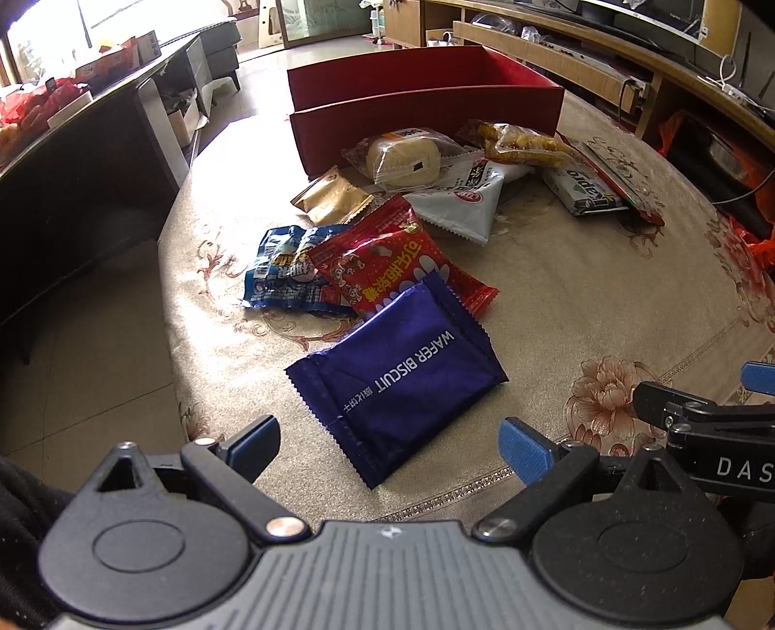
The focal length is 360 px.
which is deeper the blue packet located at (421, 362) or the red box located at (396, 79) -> the red box
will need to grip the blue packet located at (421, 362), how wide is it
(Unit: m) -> It measures about 0.07 m.
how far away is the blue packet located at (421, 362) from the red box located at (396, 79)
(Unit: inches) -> Looks like 16 in.
